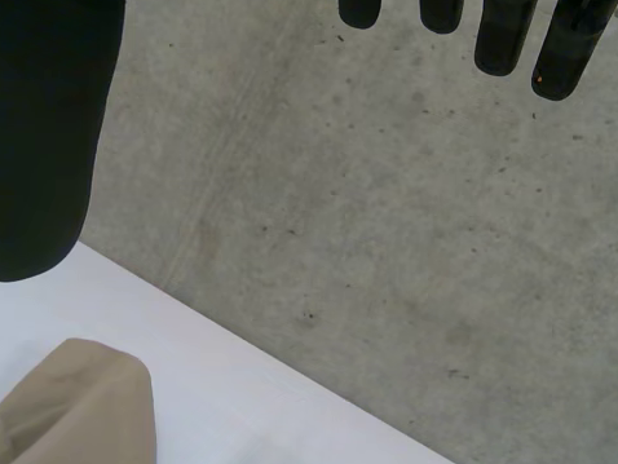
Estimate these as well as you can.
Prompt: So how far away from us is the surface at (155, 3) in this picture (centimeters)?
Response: 71.2 centimeters

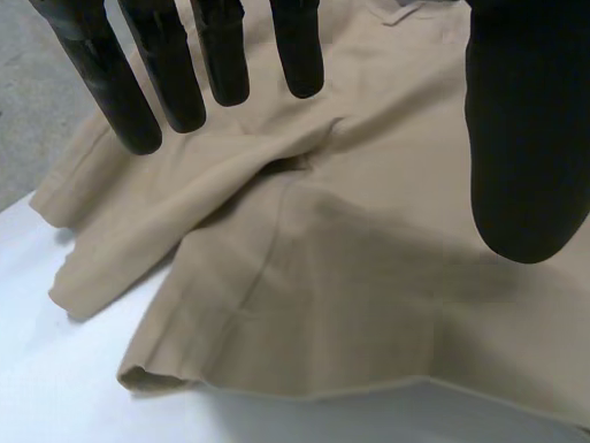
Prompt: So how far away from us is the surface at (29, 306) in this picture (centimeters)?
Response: 33.8 centimeters

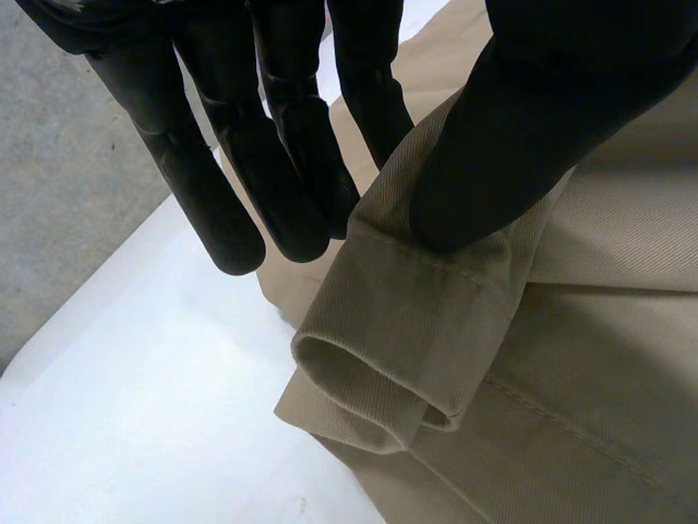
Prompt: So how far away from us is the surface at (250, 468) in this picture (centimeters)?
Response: 22.7 centimeters

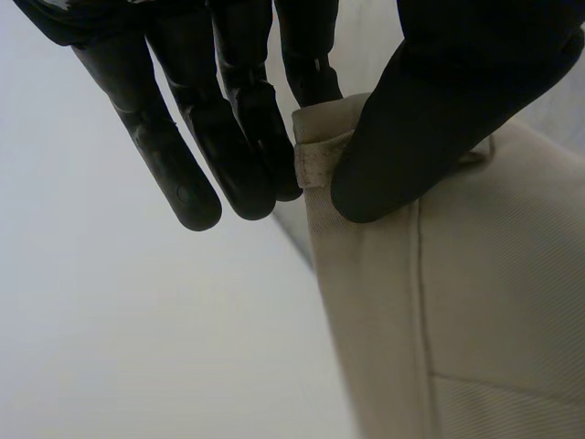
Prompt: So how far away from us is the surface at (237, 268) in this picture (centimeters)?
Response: 68.4 centimeters

